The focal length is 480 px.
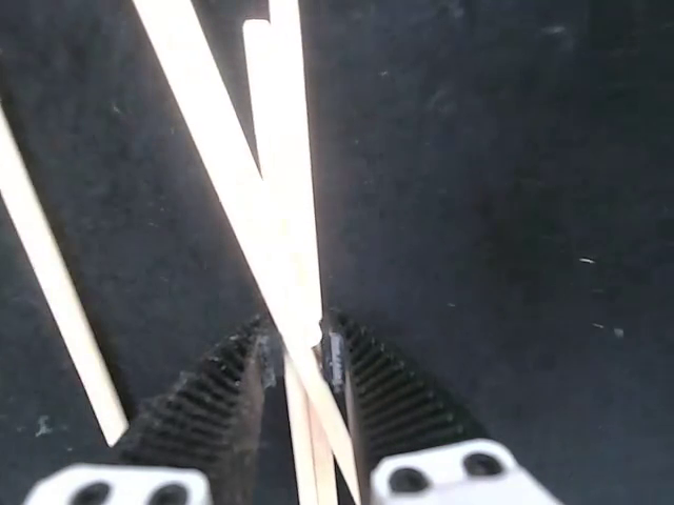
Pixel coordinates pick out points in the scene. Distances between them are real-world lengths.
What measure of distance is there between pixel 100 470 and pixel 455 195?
9.6 cm

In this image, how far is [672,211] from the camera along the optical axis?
138 mm

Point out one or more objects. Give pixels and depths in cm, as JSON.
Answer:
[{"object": "black table cover", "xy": [506, 158], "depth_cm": 12.1}]

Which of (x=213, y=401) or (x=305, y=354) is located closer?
(x=213, y=401)

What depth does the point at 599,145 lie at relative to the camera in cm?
12.5

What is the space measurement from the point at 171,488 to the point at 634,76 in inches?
5.33

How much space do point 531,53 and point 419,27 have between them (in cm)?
2.8

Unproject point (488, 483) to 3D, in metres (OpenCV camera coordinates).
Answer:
(0.024, 0.035, 0.072)

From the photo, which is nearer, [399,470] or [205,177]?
[399,470]

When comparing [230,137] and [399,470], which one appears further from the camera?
[230,137]

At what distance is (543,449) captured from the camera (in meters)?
0.167

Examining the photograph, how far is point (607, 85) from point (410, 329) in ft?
0.263

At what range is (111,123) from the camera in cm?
10.2

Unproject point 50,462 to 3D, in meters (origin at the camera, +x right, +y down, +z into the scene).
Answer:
(-0.078, 0.059, 0.132)

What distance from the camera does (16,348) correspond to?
0.383 feet

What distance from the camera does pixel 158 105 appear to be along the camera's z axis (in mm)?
102

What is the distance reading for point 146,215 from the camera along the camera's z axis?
11.0 centimetres

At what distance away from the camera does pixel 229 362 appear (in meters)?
0.105
